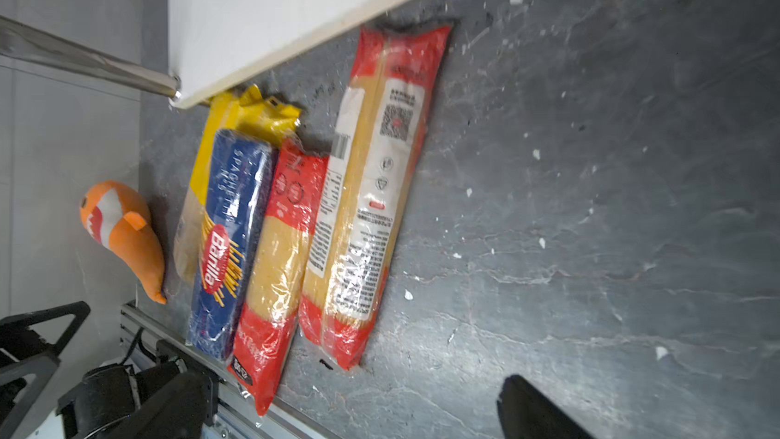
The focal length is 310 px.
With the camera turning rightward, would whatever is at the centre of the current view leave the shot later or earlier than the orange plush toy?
later

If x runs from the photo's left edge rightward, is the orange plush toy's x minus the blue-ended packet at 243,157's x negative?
yes

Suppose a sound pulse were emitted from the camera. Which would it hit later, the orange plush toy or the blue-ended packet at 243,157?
the orange plush toy

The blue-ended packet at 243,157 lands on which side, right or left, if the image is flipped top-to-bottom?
left

